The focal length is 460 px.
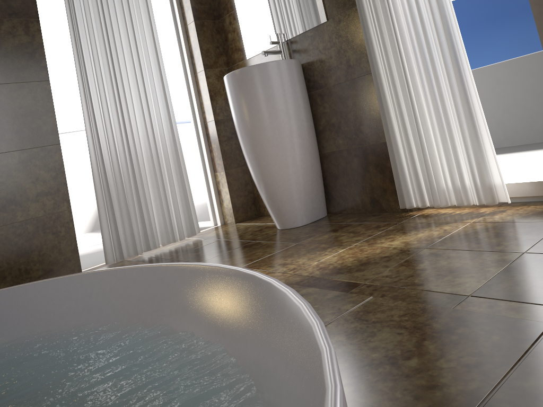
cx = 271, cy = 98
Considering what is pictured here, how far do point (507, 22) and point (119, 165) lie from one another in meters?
15.4

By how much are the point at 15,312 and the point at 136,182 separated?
51.9 inches

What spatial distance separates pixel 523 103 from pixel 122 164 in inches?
141

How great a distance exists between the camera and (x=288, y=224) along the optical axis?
248 cm

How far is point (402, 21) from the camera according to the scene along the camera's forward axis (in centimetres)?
215

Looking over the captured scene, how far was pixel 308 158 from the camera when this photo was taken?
2.49 meters

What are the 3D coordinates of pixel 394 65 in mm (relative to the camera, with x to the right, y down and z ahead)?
(585, -156, 2186)

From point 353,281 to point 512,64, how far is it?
360 centimetres

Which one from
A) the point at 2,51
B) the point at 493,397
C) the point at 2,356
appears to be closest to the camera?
the point at 493,397

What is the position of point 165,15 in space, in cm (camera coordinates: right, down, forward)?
(-79, -62, 342)

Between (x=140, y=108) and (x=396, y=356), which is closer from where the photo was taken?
(x=396, y=356)

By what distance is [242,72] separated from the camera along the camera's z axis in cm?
246

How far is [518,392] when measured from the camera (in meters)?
0.53

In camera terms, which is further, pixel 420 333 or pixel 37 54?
pixel 37 54

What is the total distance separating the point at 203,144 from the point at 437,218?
5.66 ft

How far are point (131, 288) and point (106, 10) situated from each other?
195 cm

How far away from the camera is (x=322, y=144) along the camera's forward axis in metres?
2.66

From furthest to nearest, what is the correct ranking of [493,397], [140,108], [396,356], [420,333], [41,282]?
[140,108] > [41,282] > [420,333] > [396,356] > [493,397]

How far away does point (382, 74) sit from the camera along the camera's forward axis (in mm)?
2255

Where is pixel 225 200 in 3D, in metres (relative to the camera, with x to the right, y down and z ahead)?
(-0.32, 0.70, 3.14)

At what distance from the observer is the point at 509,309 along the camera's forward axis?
3.31 feet

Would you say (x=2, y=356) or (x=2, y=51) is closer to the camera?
(x=2, y=356)

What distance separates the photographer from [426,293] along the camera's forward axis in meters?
1.19
